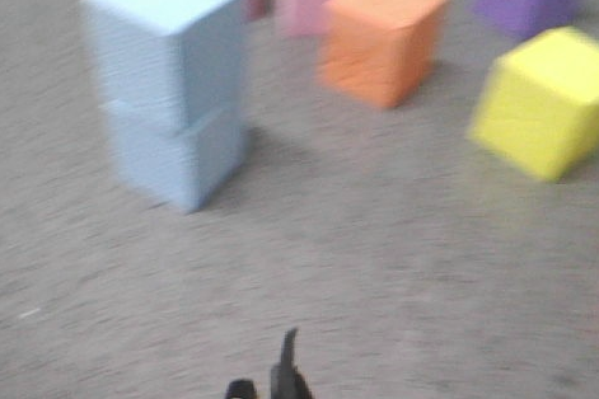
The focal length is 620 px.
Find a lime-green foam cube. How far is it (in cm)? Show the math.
Location: (556, 97)
Endpoints: (513, 162), (589, 38)
Span in the image = sqrt((589 - 513)^2 + (162 - 38)^2) = 145 px
Actual span ≈ 8.9 cm
Depth = focal length * actual span / span in the image = 620 * 8.9 / 145 = 38.1 cm
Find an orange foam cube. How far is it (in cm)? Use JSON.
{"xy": [385, 18], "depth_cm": 41.5}
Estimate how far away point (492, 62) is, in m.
0.495
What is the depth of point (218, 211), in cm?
38.7
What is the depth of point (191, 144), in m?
0.352
